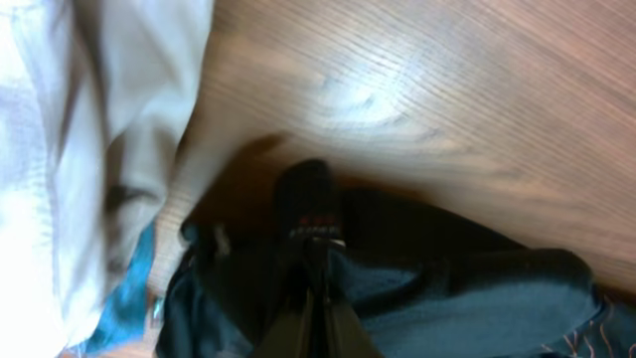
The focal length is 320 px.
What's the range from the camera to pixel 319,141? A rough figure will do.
25 centimeters.

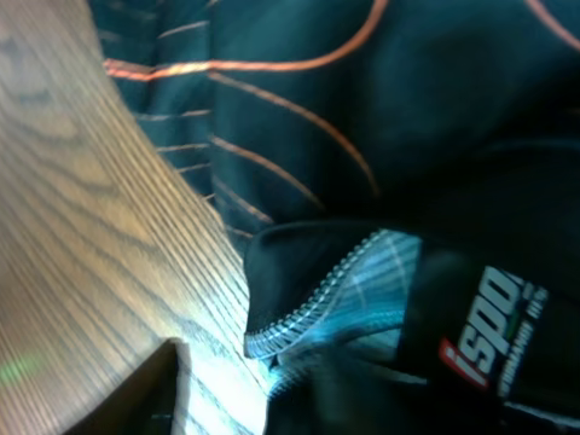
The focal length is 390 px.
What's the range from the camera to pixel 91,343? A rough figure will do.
17 centimeters.

